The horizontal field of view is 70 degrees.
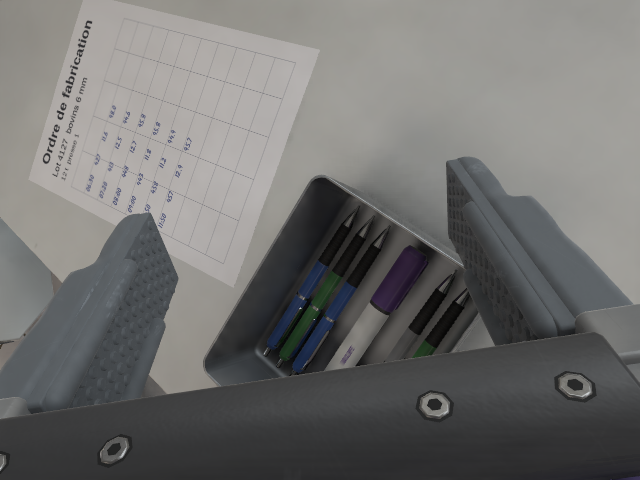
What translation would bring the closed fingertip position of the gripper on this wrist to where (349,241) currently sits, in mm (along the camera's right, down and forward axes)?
(28, 7, 198)

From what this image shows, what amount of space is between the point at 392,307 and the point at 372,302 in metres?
0.014

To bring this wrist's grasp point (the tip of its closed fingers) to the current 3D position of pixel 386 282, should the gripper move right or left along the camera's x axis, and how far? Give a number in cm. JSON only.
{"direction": "right", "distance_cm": 5.2}

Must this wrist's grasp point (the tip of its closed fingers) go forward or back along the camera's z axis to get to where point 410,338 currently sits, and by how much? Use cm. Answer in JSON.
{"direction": "forward", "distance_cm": 16.4}

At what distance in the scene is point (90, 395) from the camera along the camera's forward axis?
0.329ft

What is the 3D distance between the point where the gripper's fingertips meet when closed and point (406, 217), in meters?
0.196

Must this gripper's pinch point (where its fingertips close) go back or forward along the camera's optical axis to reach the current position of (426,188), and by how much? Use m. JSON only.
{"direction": "forward", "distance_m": 0.179}

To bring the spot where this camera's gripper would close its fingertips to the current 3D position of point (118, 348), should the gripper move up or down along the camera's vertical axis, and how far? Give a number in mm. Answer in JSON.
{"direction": "down", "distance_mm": 33}

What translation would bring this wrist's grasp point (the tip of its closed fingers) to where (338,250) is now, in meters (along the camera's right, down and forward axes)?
(0.020, 0.014, 0.195)

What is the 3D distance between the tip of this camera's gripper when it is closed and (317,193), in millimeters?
156

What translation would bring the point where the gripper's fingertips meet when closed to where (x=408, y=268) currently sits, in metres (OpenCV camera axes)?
(0.066, 0.025, 0.159)

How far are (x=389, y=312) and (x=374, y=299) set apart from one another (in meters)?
0.014

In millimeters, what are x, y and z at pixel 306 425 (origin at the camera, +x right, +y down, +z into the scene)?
(-2, 24, 60)

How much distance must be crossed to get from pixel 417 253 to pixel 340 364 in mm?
97

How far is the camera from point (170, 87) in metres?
0.434

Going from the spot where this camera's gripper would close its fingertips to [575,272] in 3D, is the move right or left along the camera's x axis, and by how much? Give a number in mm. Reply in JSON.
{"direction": "right", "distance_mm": 55}

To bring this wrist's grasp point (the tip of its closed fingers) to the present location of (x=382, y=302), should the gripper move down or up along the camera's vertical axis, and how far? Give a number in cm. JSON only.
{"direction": "down", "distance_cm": 4.9}

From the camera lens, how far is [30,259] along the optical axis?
24.26 inches

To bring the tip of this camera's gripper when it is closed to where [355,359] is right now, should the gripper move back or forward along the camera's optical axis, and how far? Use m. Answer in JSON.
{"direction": "forward", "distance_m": 0.175}

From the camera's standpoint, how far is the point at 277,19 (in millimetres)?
390
